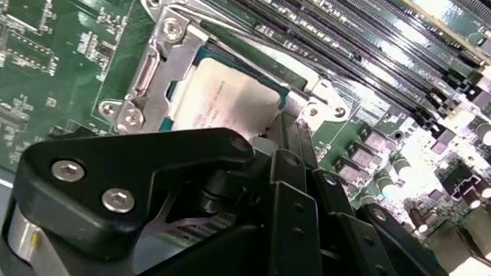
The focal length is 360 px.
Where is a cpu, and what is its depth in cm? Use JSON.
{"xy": [222, 99], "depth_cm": 15.8}
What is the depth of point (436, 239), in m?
0.20
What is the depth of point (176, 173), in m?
0.09
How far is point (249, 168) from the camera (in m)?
0.12
